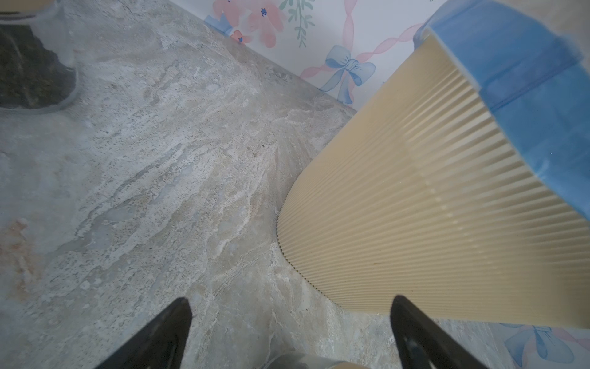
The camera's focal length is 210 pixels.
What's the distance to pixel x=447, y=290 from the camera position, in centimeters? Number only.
16.5
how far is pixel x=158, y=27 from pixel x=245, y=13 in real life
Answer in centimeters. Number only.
17.2
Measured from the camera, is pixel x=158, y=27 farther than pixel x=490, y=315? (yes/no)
yes
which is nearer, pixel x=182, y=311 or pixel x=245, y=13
pixel x=182, y=311
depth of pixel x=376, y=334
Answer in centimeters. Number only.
30.4
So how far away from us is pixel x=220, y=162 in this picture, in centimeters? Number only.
28.0
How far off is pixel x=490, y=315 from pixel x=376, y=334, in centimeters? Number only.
17.7
